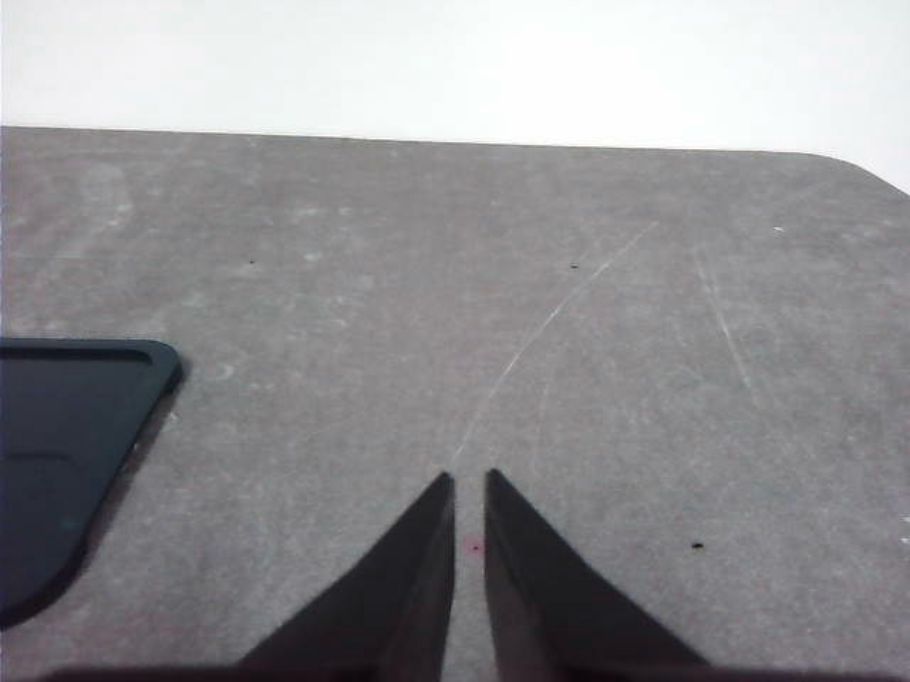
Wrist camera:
- How far do I shift left or right to line up with the black tray at (64, 455), in cm?
- 17.3 cm left
- Estimate the distance between the camera and the black tray at (64, 455). Measure in cm.
- 27.6 cm
